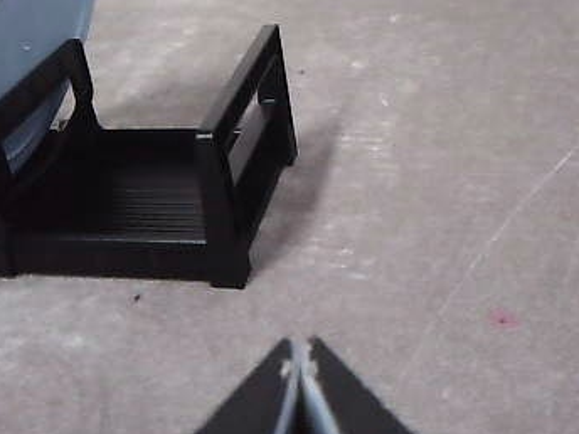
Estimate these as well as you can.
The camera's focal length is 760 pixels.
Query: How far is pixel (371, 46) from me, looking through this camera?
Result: 55 cm.
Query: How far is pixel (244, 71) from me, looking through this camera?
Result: 35 cm.
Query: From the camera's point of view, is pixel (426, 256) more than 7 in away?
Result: Yes.
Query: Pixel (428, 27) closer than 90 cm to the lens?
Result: Yes.
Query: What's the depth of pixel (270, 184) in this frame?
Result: 40 cm.
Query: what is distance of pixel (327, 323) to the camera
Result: 31 cm.
